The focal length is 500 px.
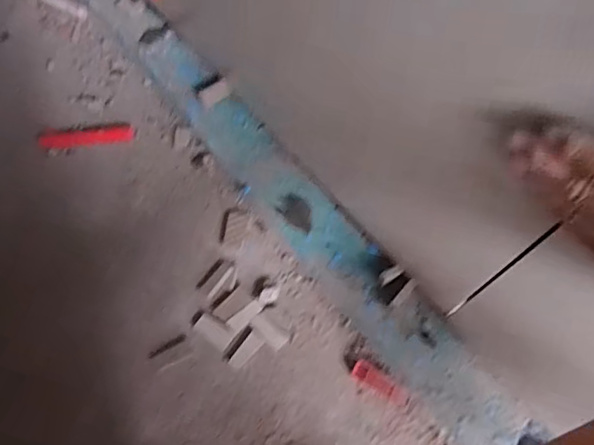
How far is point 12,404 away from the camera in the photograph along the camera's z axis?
2.097ft

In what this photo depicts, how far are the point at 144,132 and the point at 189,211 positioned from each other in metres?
0.154

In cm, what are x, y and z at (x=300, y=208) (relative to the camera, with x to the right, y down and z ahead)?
(0.5, -1.8, 66.9)

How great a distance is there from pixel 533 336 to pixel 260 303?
319mm

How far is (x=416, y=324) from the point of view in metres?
0.600

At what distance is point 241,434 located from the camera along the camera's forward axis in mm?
588

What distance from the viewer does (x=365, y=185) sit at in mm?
673

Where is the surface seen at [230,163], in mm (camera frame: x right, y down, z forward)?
(-96, -84, 710)

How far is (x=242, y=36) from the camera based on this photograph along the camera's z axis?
0.736m

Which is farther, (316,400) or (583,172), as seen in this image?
(316,400)

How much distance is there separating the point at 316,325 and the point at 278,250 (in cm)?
11.3

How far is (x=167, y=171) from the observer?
28.56 inches

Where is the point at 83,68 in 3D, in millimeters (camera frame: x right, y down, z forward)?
(-350, -252, 803)

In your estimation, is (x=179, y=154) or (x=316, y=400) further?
(x=179, y=154)

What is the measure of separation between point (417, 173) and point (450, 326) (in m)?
0.200

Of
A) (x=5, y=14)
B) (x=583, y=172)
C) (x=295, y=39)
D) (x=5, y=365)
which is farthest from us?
(x=5, y=14)

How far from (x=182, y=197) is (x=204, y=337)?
0.204 metres

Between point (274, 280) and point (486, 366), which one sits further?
point (274, 280)

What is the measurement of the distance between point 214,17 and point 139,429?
0.577 m

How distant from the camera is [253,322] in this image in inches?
25.02

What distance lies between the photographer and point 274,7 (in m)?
0.724

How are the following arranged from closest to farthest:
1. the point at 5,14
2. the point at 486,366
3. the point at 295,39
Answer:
the point at 486,366, the point at 295,39, the point at 5,14

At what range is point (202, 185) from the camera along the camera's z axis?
0.712m
